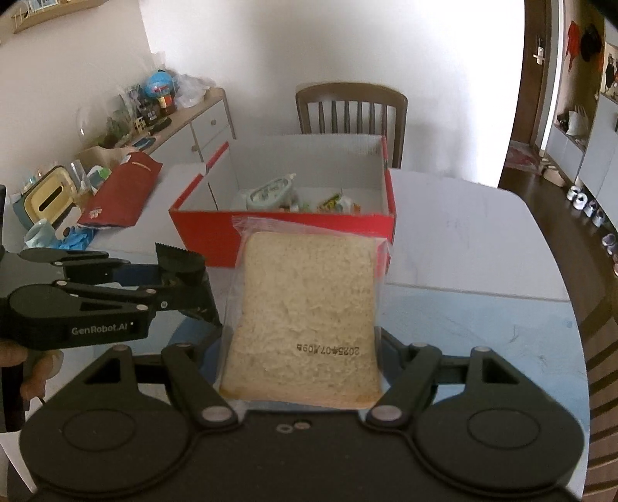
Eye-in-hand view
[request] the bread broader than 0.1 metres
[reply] no
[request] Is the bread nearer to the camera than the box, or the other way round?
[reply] The bread sits closer.
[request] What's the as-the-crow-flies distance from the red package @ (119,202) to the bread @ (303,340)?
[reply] roughly 0.602 metres
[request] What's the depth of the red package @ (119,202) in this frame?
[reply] It's about 0.530 metres away.
